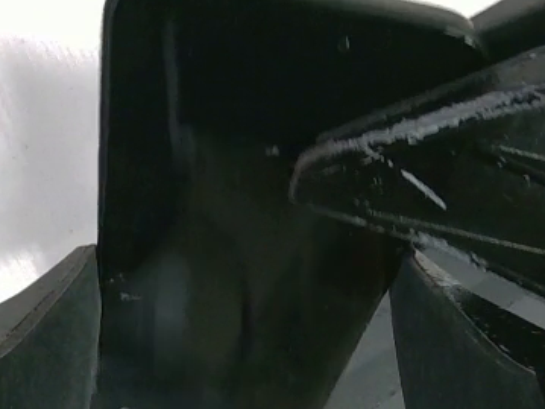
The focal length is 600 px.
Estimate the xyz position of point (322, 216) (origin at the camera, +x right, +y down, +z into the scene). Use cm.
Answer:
(1.1, 0.3, 13.1)

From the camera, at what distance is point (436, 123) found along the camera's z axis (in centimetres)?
10.4

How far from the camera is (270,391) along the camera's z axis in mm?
167

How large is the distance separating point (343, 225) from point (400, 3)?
49mm

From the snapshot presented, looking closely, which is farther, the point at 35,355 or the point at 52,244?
the point at 52,244

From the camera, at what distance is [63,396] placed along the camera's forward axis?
0.102 metres

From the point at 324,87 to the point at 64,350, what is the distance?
0.218 feet

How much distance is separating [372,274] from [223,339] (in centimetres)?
4.2

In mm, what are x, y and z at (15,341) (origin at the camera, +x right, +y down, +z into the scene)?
(-37, 20, 86)

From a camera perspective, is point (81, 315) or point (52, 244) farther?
point (52, 244)

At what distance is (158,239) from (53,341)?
0.132 ft

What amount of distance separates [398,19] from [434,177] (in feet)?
0.096

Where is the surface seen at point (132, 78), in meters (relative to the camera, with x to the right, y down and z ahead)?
(-0.026, -0.023, 0.109)

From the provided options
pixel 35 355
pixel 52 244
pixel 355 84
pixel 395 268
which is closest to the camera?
pixel 35 355

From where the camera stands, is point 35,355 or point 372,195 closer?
point 35,355

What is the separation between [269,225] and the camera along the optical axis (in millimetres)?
133

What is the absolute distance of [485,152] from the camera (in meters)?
0.105

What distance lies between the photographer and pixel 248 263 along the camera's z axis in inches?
5.49

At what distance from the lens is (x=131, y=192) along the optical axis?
126 mm

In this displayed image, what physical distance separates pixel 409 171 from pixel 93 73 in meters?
0.135

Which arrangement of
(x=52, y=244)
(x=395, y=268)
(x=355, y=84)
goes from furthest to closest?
(x=52, y=244), (x=395, y=268), (x=355, y=84)

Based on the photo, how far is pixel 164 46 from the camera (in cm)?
10.5

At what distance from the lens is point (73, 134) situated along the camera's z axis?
0.205 m
